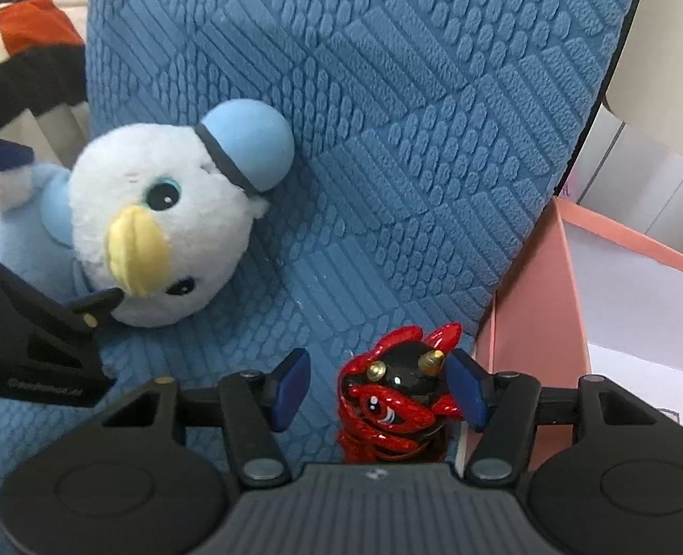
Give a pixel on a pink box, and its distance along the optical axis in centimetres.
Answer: <544, 306>, 17.0 centimeters
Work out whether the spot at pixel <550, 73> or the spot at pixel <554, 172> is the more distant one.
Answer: The spot at pixel <554, 172>
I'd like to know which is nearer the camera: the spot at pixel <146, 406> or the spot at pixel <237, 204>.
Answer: The spot at pixel <146, 406>
